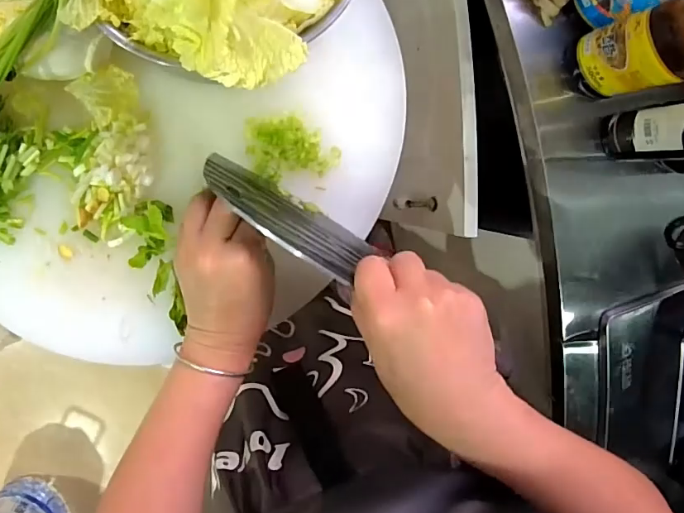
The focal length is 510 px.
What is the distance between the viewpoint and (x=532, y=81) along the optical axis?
0.446 metres

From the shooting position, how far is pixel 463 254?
749mm

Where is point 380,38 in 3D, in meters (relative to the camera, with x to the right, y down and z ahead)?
(0.035, -0.176, 0.382)

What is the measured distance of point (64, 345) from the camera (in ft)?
1.183

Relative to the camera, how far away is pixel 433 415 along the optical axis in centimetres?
27.3

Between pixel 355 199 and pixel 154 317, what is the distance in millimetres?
180

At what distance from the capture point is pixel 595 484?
10.54 inches

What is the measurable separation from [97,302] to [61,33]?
207 mm

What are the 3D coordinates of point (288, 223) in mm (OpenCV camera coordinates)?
(-33, -21, 316)

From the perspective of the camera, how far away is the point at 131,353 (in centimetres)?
37.5

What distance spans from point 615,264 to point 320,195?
31.7cm

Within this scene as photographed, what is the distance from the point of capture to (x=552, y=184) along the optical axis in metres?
0.454

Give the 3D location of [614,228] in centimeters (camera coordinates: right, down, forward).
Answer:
(28.1, -3.8, 47.2)

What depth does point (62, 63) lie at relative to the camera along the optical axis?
0.972 ft

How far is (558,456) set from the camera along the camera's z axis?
0.274 metres

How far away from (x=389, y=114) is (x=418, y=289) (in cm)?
17.5

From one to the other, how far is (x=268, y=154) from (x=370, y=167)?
3.13 inches

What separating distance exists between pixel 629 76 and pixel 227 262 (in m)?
0.369
